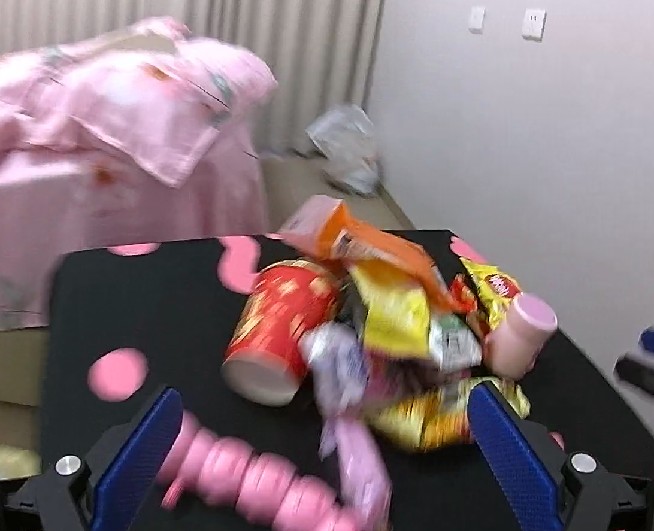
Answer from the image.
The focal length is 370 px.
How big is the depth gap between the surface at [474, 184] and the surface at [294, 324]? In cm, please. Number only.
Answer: 89
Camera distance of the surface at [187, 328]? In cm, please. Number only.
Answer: 28
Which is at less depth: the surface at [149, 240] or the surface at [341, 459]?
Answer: surface at [341, 459]
